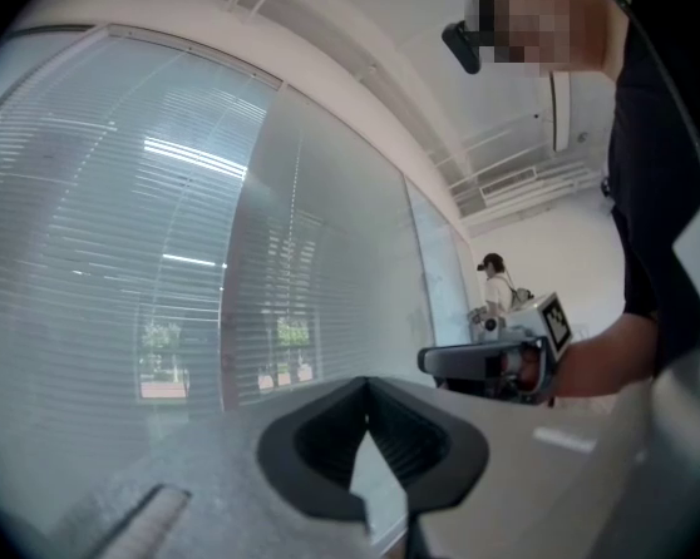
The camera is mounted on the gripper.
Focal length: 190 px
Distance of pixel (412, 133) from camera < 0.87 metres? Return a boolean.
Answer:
False
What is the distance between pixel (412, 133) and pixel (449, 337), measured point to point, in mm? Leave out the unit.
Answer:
2280
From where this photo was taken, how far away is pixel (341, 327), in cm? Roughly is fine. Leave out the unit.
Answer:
59
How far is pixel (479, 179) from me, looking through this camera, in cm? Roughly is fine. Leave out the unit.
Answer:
249
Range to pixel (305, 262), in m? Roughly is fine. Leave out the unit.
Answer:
0.57
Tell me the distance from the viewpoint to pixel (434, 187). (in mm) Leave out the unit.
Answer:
2016
